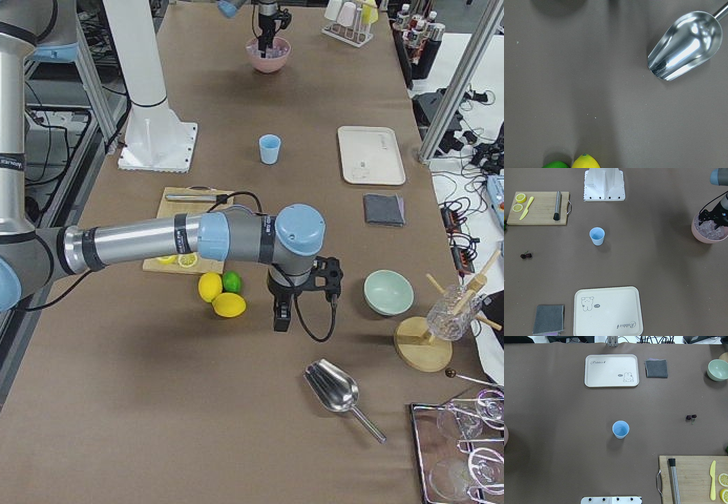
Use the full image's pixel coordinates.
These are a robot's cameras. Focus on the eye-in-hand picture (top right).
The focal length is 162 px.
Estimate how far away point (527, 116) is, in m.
0.377
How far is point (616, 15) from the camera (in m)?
0.349
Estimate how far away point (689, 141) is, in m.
0.356
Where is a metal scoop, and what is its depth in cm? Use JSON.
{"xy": [684, 45], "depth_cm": 31.9}
